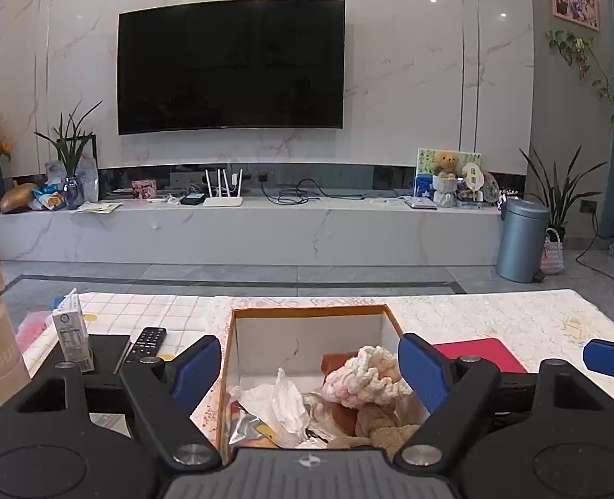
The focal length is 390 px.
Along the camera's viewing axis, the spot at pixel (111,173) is 6.3 ft out.
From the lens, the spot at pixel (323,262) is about 6.1 ft away.
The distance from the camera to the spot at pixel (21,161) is 6.0 ft.
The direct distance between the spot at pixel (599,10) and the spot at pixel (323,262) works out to 7.9 ft.
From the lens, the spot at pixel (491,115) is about 6.1 ft away.
